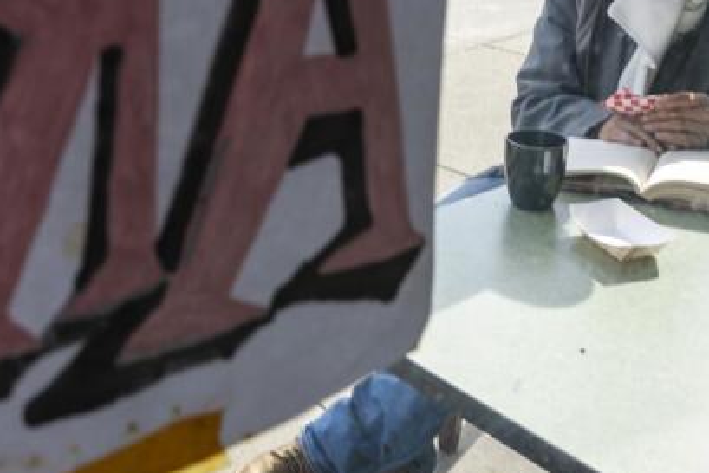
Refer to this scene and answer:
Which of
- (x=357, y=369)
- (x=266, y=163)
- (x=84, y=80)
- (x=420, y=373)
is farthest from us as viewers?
(x=420, y=373)

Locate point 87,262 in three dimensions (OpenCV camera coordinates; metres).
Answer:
(-0.11, 0.01, 0.42)

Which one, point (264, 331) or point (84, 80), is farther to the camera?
point (264, 331)

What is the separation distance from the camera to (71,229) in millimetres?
409

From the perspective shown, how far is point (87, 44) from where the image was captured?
1.25 feet

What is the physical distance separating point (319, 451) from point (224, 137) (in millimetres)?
1527

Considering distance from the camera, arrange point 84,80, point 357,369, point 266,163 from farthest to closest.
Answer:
point 357,369, point 266,163, point 84,80

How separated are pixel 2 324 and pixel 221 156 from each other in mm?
113

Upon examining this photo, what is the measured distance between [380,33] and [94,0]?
0.49 feet

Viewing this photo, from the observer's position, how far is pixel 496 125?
353 cm

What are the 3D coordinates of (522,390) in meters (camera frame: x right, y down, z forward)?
(0.18, 0.17, 1.26)

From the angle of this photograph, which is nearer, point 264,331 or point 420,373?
point 264,331

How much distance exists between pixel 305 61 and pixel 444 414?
62.9 inches

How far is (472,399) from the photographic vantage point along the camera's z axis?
1236 millimetres

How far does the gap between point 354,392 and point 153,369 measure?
1.46 m

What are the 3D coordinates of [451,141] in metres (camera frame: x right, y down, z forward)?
(0.30, -0.30, 3.43)

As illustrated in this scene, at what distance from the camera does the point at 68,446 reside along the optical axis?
437mm

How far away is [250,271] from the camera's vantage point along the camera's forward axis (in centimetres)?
48

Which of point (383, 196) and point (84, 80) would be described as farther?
point (383, 196)

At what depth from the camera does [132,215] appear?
43 centimetres

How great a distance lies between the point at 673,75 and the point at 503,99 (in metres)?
1.61

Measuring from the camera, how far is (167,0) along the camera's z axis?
397 millimetres

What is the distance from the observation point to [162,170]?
43 cm
